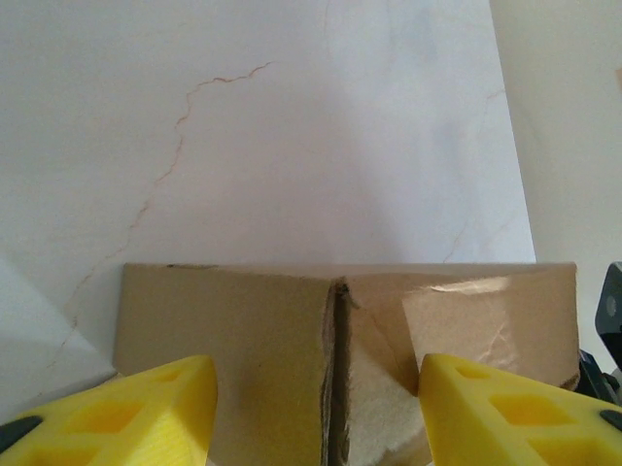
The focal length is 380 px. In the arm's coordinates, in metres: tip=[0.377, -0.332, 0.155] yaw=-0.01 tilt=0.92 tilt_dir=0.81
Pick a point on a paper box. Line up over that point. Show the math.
Paper box: at (243, 330)
Spot straight below the gripper: (317, 374)
Gap right in the image ≈ -0.009 m
Gap up in the image ≈ 0.011 m
Image right, in the arm's axes = (cos(yaw), sin(yaw)) = (cos(-0.01), sin(-0.01)) = (1.000, -0.010)
Image up, in the arm's axes = (-sin(yaw), cos(yaw)) = (0.010, 1.000)
Move = gap right × image right + gap up × image up = -0.009 × (1.000, -0.010) + 0.011 × (0.010, 1.000) = (-0.009, 0.011) m
Target = tip + move = (0.377, -0.332) + (-0.009, 0.011) = (0.368, -0.321) m
Distance to move = √((-0.009)² + 0.011²) = 0.014 m
Already lined up (within 0.02 m)? 0.014 < 0.02, so yes
